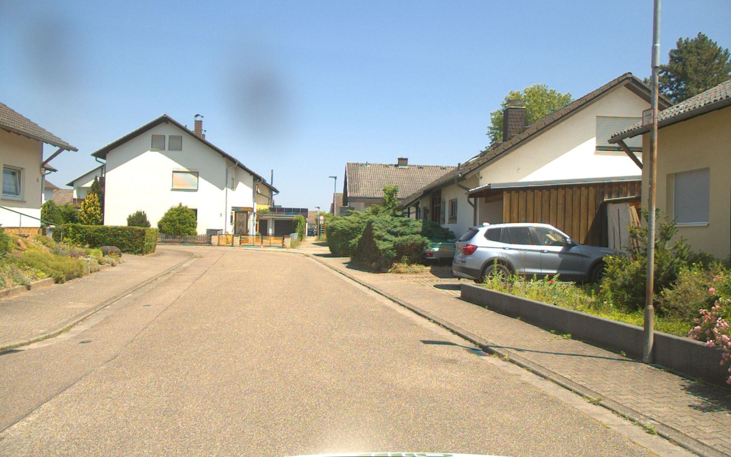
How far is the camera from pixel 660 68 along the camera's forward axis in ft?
24.3

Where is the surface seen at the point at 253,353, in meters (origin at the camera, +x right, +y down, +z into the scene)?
(-1.44, 1.49, 7.49)

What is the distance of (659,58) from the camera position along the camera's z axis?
742 centimetres

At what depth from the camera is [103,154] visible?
156 feet

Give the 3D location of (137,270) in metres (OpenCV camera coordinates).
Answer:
(-8.01, 1.48, 21.08)

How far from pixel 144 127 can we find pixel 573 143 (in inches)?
1386

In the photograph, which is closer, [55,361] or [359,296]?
[55,361]

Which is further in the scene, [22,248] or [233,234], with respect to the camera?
[233,234]

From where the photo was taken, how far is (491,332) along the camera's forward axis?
9.68 meters

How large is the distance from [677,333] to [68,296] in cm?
1155

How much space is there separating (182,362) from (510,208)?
540 inches

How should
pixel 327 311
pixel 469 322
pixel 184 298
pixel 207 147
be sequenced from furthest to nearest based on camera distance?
pixel 207 147, pixel 184 298, pixel 327 311, pixel 469 322

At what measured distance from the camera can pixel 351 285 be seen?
17.6 meters

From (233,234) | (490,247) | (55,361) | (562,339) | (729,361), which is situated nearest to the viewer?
(729,361)

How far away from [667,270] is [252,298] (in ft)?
27.1

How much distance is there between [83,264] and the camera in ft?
55.4

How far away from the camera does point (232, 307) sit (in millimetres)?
11874

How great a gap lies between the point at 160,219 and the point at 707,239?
42.0 metres

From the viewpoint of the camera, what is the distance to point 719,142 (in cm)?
1302

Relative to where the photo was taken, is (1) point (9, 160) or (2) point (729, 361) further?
(1) point (9, 160)

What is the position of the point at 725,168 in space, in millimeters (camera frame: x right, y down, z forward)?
(7376, -1123, 12801)

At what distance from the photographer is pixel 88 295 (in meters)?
13.4

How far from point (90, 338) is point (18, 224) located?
15.5 metres
